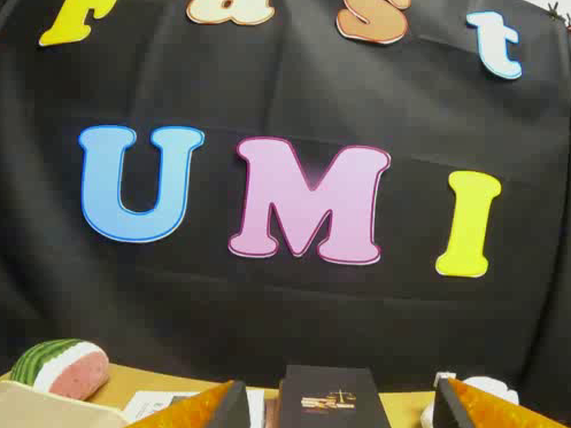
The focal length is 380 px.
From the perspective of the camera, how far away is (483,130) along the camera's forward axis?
870 mm

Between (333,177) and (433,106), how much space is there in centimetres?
33.7

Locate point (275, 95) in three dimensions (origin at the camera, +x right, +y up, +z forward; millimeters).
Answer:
(-34, 334, 893)

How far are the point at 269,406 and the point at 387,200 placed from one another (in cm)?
59.8

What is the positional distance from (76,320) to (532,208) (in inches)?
52.28

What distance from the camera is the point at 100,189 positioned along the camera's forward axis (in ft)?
3.02

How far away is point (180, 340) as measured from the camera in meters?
0.93

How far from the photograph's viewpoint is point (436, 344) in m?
0.90

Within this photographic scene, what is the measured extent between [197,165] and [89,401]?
26.80 inches

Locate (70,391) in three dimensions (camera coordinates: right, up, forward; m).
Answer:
(-0.437, -0.376, 0.566)

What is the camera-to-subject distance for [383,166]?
2.912 ft

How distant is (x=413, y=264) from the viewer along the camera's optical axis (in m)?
0.90

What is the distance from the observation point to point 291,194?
905mm

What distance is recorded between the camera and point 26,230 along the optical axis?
91.9 centimetres

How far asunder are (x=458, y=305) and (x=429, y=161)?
0.45 m

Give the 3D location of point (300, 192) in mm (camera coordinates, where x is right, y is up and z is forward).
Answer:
(35, 60, 904)

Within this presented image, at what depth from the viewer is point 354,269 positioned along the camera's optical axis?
0.90m

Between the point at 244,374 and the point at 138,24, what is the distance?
1.15 meters
